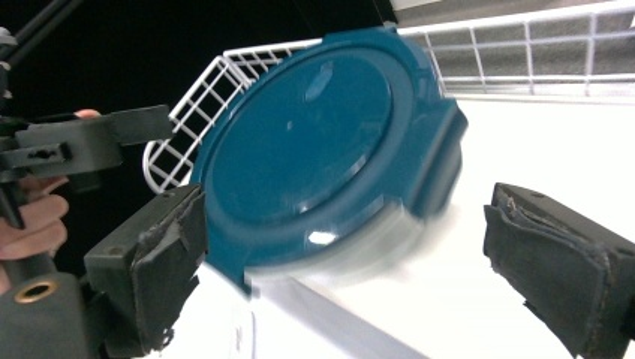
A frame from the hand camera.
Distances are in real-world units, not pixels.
1. So how far is point (493, 114) from point (210, 50)?
42.0 inches
2. Distance of point (186, 59) from the lens?
45.0 inches
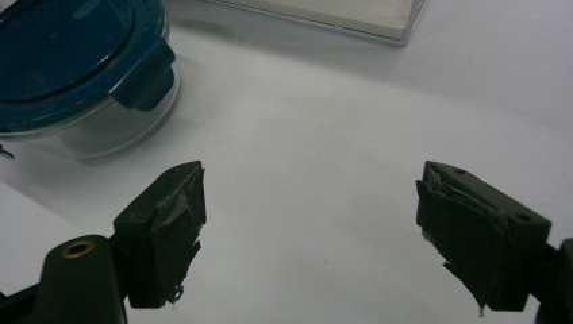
3. So how far is point (149, 176) from point (381, 96)?
7.2 inches
4. Distance of point (39, 69) from the lens?
7.0 inches
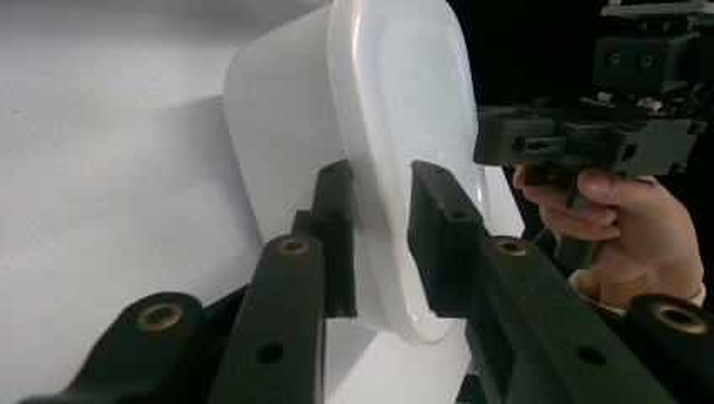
5. So how far is point (258, 132) from point (354, 100)?
1.8 inches
6. Distance of point (258, 132) from the lens?
5.3 inches
